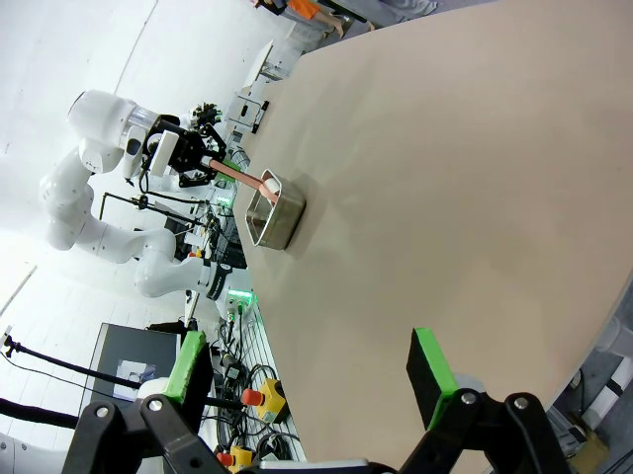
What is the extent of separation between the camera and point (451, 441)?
79 mm

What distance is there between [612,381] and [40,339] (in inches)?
135.03

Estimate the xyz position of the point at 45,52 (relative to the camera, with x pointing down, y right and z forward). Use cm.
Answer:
(-250.8, -356.9, 322.1)

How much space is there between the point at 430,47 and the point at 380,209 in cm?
24.6

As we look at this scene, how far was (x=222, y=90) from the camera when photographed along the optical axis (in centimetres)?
436.1

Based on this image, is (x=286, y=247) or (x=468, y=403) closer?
(x=468, y=403)

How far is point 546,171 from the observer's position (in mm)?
238

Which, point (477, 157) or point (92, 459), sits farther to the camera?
point (477, 157)

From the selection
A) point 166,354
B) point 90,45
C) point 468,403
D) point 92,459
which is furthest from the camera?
point 90,45

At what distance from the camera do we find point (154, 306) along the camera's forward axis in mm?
3427

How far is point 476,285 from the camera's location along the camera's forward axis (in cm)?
27.3

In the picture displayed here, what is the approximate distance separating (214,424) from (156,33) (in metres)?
4.67

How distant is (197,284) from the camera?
3.607 ft

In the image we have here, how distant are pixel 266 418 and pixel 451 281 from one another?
2.144 feet

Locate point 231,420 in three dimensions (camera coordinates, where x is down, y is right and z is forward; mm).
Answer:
(551, -268, 1002)

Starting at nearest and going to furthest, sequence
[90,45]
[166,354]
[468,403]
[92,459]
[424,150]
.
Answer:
[92,459]
[468,403]
[424,150]
[166,354]
[90,45]

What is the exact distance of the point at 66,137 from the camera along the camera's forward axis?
12.060ft

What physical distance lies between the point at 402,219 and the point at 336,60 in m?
0.55

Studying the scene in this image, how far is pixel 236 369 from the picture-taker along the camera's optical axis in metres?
1.04

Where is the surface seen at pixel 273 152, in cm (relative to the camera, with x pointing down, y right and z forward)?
(-25.4, -12.4, 97.2)

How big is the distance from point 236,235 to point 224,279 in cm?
116.1

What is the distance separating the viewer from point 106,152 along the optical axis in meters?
0.57

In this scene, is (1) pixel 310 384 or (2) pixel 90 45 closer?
(1) pixel 310 384
